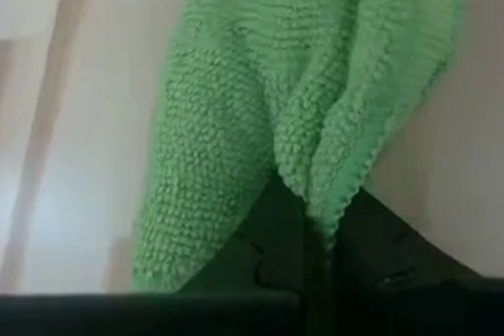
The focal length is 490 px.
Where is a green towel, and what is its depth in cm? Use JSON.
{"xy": [308, 53], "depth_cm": 9.9}
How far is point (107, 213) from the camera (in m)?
0.149
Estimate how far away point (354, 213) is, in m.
0.081
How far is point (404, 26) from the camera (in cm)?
9.6
